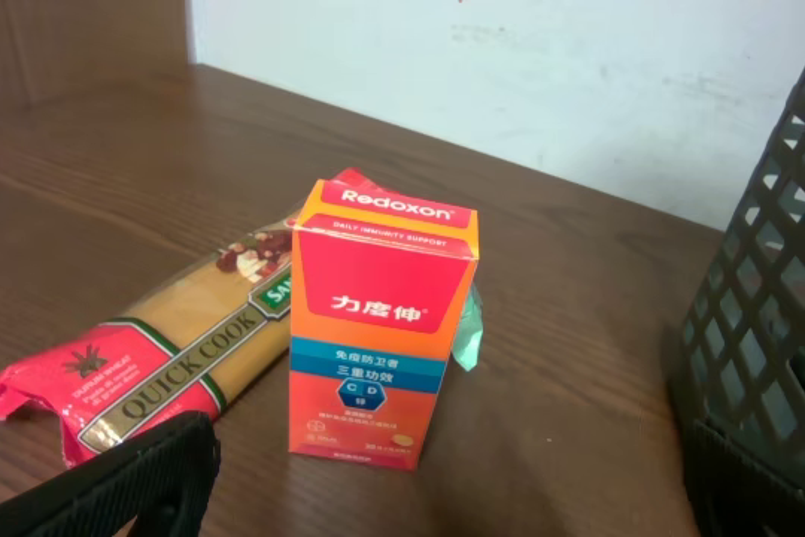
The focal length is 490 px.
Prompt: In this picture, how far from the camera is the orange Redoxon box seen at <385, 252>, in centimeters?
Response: 17.7

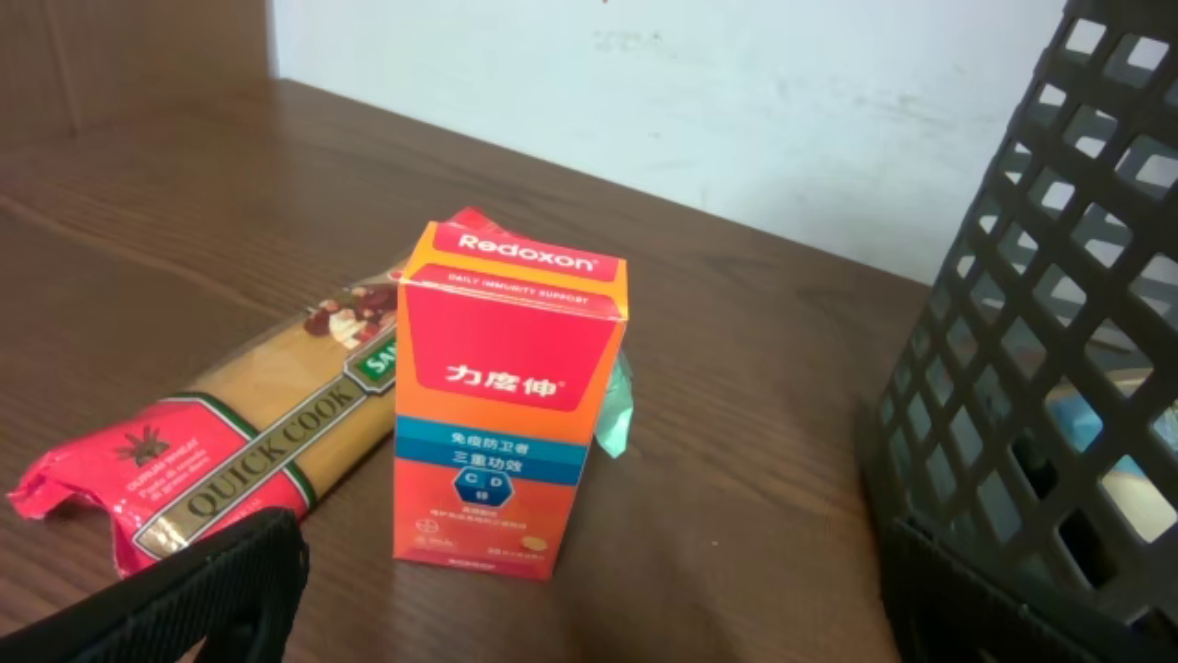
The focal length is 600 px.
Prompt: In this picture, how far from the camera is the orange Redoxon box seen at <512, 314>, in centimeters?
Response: 17.7

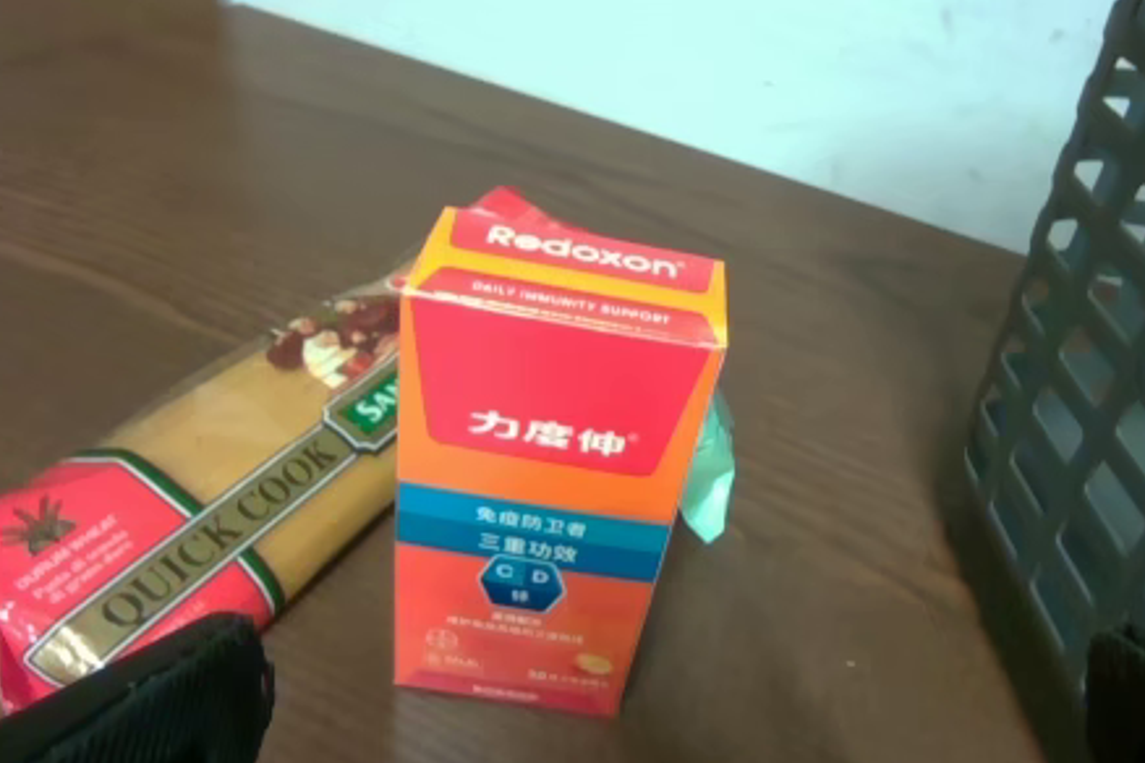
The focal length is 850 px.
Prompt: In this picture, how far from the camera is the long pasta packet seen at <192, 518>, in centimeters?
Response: 24.9

